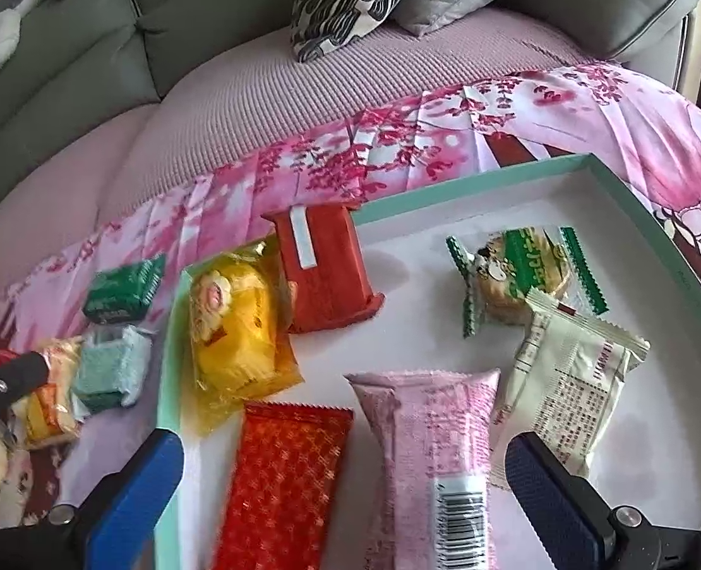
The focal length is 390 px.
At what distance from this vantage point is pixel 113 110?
80.0cm

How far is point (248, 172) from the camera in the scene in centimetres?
35.8

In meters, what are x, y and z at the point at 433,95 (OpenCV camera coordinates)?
(0.086, -0.197, 0.362)

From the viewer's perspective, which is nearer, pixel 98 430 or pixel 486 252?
pixel 486 252

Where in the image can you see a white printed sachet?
(575, 385)

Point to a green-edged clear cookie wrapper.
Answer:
(521, 272)

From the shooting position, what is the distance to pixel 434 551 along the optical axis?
0.354 feet

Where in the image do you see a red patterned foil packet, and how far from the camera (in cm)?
[271, 518], 15.2 cm

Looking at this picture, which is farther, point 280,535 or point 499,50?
point 499,50

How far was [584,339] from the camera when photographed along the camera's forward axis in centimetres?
14.8

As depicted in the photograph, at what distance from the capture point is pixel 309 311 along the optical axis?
0.203 metres

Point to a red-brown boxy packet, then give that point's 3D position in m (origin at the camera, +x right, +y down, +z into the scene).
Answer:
[325,272], at (-0.013, -0.007, 0.205)

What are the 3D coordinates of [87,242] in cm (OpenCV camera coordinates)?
(-31.9, -5.9, 39.4)

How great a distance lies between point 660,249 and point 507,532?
0.173 meters

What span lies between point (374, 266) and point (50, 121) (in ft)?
3.526

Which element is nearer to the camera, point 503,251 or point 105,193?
point 503,251

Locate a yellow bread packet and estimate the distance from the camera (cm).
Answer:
[237, 335], 18.1 cm

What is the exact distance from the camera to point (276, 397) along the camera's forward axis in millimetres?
201

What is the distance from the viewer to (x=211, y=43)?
749mm

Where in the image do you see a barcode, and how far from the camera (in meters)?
[443, 486], 0.121 meters

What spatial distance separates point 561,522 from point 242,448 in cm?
15.7

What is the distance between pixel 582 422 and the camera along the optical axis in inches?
5.25

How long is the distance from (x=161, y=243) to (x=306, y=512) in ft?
0.911
